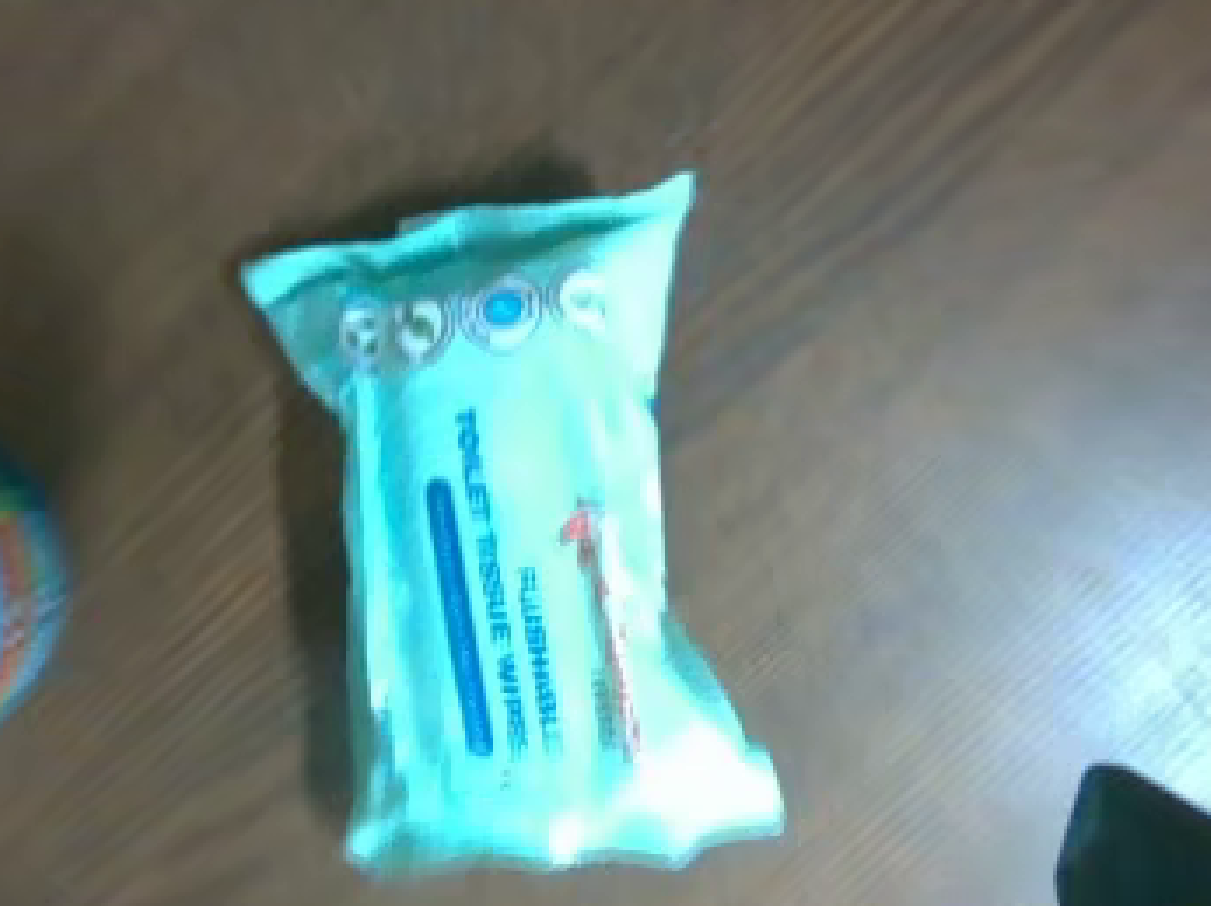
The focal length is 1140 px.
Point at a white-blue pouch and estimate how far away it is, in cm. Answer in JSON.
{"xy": [551, 750], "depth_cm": 19.9}
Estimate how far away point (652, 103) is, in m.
0.228
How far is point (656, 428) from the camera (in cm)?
22.9
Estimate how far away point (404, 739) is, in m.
0.205
